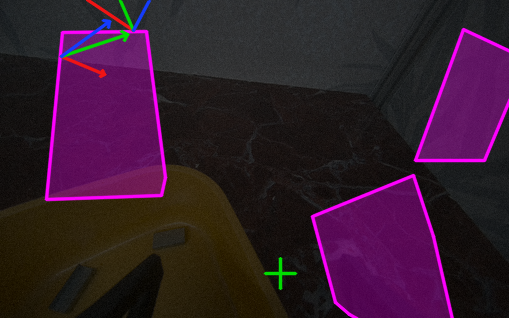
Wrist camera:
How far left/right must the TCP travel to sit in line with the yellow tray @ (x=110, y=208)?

Left by 10.1 cm

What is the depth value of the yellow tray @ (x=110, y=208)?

13.4 cm

